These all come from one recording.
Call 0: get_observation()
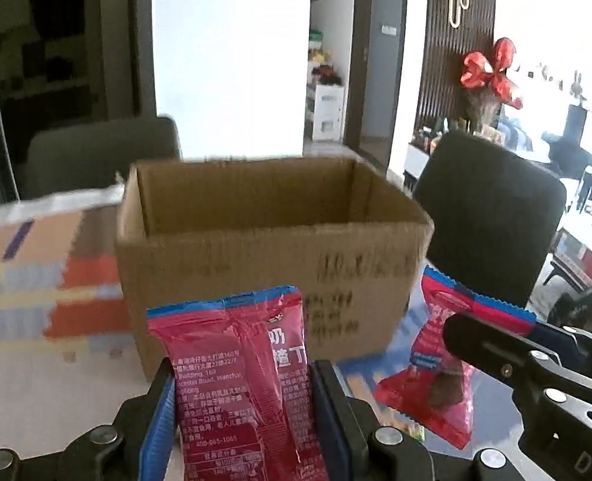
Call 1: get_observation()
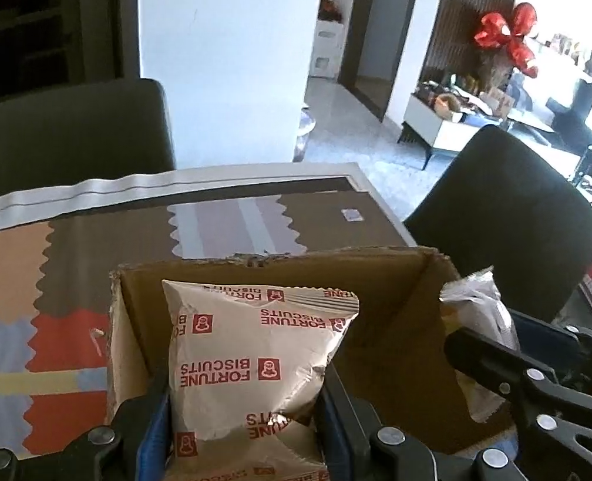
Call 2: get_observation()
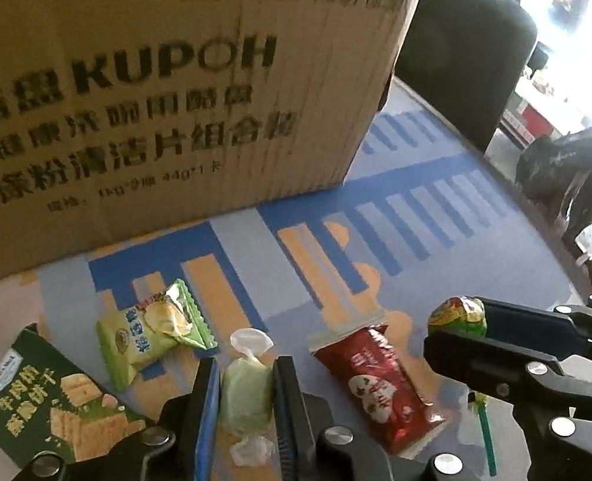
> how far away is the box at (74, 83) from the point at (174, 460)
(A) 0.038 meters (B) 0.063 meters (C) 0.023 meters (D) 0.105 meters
(D) 0.105 meters
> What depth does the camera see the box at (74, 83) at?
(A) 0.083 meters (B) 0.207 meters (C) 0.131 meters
(A) 0.083 meters
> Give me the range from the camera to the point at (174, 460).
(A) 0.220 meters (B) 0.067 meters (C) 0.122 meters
(B) 0.067 meters
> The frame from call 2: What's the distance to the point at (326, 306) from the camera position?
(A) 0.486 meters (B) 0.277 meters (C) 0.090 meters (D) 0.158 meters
(D) 0.158 meters
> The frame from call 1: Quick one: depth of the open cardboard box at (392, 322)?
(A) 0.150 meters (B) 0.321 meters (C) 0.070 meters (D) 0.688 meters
(B) 0.321 meters
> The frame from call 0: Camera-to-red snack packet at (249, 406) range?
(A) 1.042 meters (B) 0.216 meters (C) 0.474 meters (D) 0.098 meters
(D) 0.098 meters
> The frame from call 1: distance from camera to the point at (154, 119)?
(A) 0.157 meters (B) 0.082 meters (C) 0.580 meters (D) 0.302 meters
(C) 0.580 meters
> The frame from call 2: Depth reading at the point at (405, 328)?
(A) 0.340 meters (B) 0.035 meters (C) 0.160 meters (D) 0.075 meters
(C) 0.160 meters
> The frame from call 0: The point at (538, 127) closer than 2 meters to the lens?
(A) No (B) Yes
(A) No
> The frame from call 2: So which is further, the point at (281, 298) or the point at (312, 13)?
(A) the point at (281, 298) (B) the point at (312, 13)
(A) the point at (281, 298)
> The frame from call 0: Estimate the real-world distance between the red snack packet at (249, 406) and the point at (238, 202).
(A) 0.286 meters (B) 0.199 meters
(A) 0.286 meters
